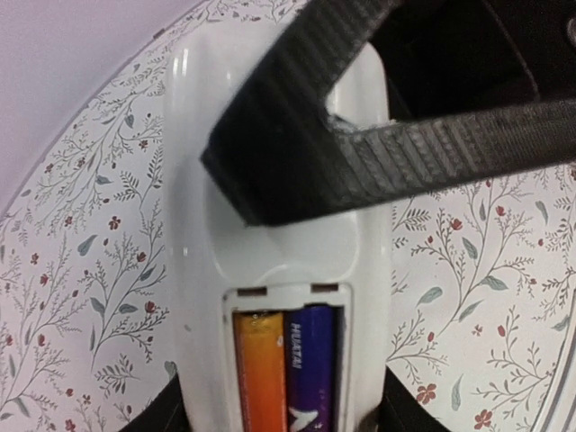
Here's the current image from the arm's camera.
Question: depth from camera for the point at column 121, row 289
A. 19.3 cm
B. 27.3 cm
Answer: B

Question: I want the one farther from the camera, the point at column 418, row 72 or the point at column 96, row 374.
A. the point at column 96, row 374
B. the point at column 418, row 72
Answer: A

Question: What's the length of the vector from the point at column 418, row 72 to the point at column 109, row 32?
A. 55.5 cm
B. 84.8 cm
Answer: A

